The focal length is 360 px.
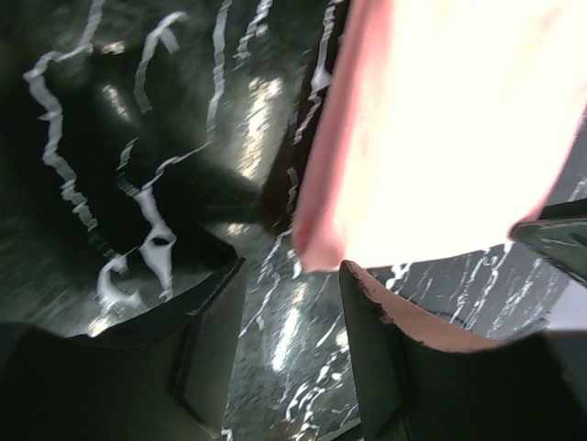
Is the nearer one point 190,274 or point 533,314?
point 190,274

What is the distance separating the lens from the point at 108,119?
0.322ft

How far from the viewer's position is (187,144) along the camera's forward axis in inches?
4.50

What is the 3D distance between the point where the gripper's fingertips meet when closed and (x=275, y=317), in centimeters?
4.5

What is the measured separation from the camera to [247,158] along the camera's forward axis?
5.10 inches

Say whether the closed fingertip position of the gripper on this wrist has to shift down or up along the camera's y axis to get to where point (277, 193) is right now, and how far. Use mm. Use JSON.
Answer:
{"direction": "up", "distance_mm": 32}

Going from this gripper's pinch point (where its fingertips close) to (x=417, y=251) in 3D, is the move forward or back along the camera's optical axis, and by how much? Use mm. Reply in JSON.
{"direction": "forward", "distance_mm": 36}

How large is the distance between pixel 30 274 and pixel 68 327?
0.99 inches

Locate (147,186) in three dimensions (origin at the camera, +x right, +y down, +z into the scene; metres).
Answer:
(-0.047, -0.012, 0.113)

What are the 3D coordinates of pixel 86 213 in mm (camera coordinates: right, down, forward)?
(-62, -3, 106)

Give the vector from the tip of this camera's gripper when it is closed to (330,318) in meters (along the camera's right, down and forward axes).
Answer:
(0.023, 0.037, 0.065)

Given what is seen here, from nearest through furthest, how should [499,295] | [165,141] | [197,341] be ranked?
[197,341]
[165,141]
[499,295]

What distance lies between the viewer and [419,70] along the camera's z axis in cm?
13.8

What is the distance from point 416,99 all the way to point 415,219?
5.7 centimetres

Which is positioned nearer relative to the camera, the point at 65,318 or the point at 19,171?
the point at 19,171

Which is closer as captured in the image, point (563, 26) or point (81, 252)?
point (81, 252)

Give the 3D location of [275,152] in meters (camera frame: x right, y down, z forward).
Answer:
(-0.007, -0.027, 0.135)

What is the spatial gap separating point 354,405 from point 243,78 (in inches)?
11.30

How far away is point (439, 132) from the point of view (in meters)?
0.160

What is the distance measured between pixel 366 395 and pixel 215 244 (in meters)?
0.076

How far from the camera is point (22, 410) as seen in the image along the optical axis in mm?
36

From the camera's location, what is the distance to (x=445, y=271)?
28.1 cm

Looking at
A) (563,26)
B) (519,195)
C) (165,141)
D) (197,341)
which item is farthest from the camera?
(519,195)

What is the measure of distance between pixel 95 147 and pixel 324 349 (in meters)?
0.180

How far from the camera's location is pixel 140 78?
98 mm

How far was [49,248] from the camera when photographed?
105 millimetres

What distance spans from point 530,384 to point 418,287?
0.244 meters
